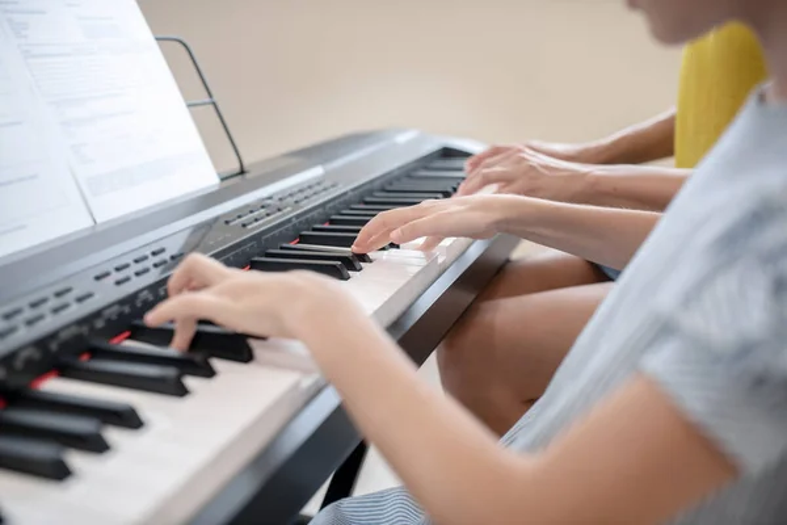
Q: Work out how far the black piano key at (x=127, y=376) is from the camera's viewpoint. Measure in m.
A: ~0.691 metres
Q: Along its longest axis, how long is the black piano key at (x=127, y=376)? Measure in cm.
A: ~8.5 centimetres
